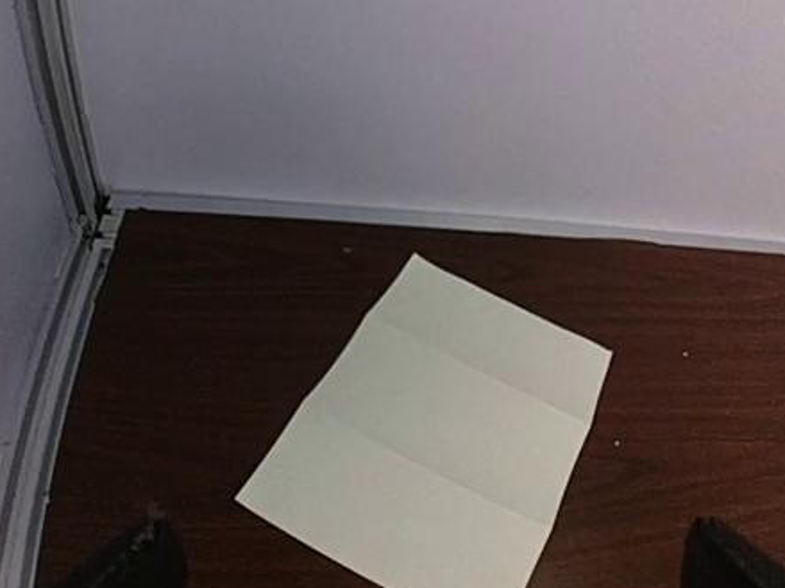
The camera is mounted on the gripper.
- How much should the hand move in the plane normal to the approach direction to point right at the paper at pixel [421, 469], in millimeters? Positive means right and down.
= (-7, 205)
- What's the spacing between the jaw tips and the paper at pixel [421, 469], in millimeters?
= 304
